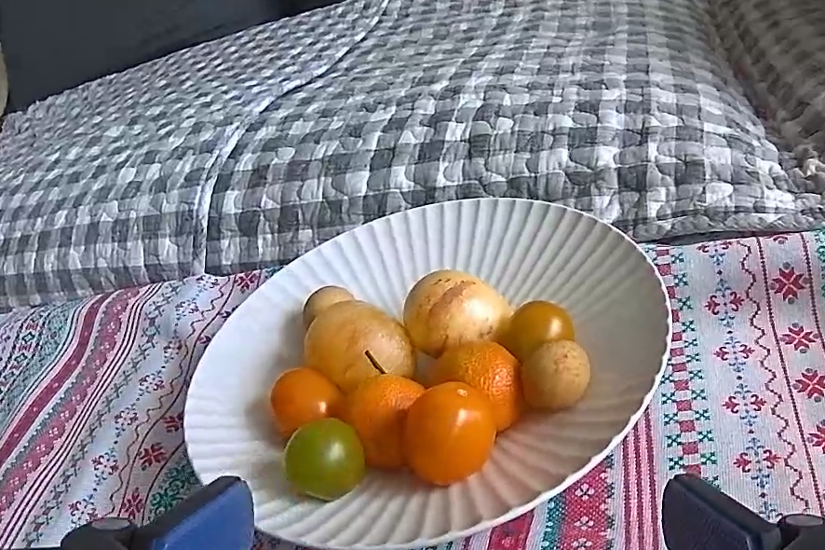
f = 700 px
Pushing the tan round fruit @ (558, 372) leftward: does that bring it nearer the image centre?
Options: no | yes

yes

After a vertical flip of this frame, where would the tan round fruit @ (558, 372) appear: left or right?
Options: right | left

right

